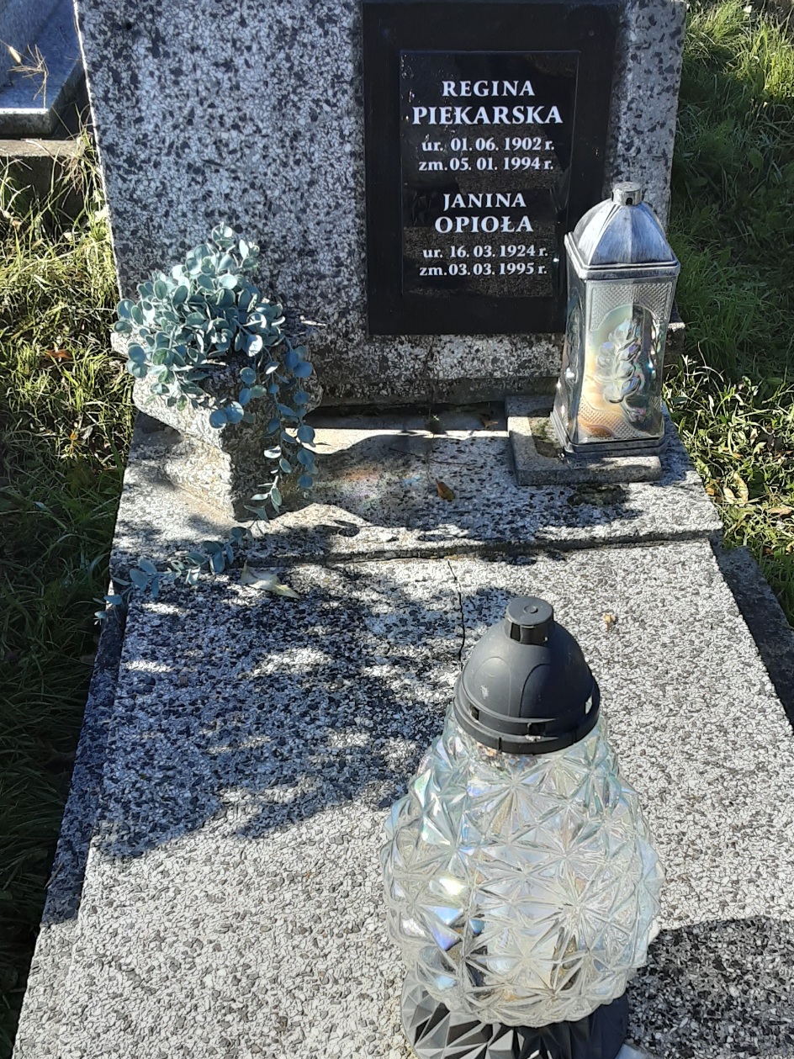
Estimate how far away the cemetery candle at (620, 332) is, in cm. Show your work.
Opposite edges: (627, 180), (605, 453)
Actual size ~ 34.8 cm
Size in pixels = sqrt((627 - 605)**2 + (453 - 180)**2) = 274 px
Focal length ~ 1330 px
Distance = focal length * actual size / size in pixels = 1330 * 34.8 / 274 = 168.9 cm
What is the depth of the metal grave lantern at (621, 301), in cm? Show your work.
Opposite edges: (627, 182), (605, 453)
Actual size ~ 34.6 cm
Size in pixels = sqrt((627 - 605)**2 + (453 - 182)**2) = 272 px
Distance = focal length * actual size / size in pixels = 1330 * 34.6 / 272 = 169.2 cm
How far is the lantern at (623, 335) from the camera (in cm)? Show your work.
Opposite edges: (628, 181), (606, 453)
Actual size ~ 34.6 cm
Size in pixels = sqrt((628 - 606)**2 + (453 - 181)**2) = 273 px
Distance = focal length * actual size / size in pixels = 1330 * 34.6 / 273 = 168.6 cm
